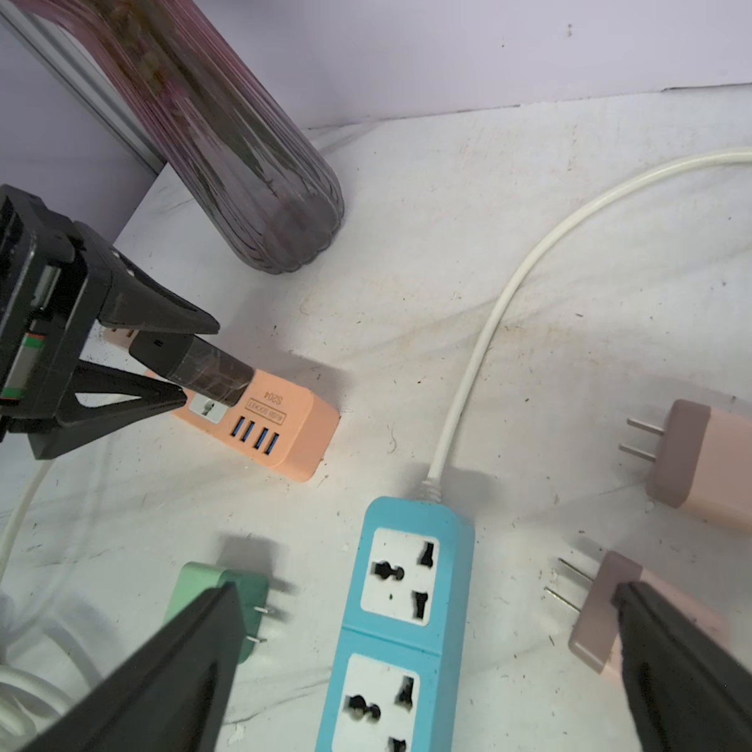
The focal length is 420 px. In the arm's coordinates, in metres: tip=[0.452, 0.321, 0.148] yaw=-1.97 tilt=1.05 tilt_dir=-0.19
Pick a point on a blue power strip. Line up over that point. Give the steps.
Blue power strip: at (411, 586)
Where the gripper would land: (511, 629)
Gap right in the picture ~ -0.038 m
Gap up in the picture ~ 0.015 m
Picture right, in the arm's axes = (cos(yaw), sin(yaw)) = (cos(-1.97), sin(-1.97)) = (-0.389, -0.921)
Picture up, in the arm's axes = (-sin(yaw), cos(yaw)) = (0.921, -0.389)
Move = gap right * picture right + gap up * picture up = -0.038 * (-0.389, -0.921) + 0.015 * (0.921, -0.389) = (0.029, 0.029) m
Target = tip + move = (0.452, 0.321) + (0.029, 0.029) = (0.481, 0.350) m
Length of the move = sqrt(0.029**2 + 0.029**2) = 0.041 m
Lined up before moving (within 0.02 m)? 0.041 >= 0.02, so no
